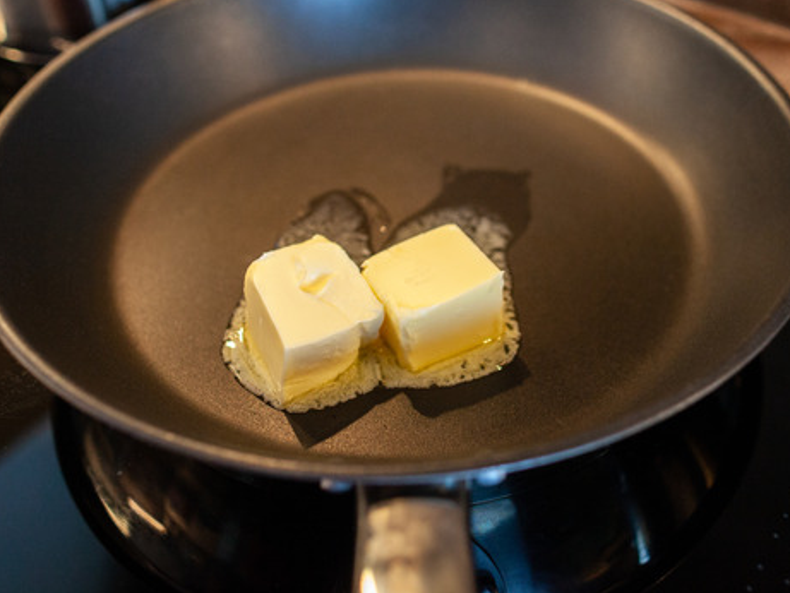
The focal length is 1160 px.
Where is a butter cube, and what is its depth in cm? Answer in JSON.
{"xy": [307, 314], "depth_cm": 31.3}
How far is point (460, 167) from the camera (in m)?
0.40
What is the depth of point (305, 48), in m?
0.43
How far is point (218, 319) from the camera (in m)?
0.35
